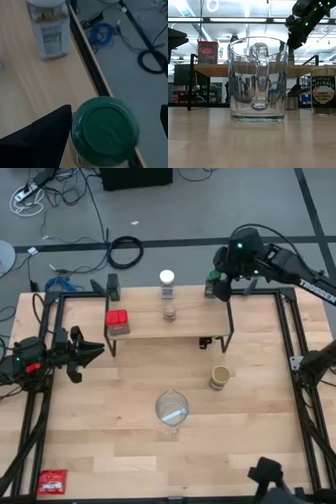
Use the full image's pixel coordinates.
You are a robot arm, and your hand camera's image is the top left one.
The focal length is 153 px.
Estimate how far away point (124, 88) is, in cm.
130.1
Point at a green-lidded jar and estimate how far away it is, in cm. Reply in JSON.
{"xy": [105, 130], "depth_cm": 9.1}
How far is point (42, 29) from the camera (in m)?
0.165
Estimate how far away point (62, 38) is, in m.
0.191
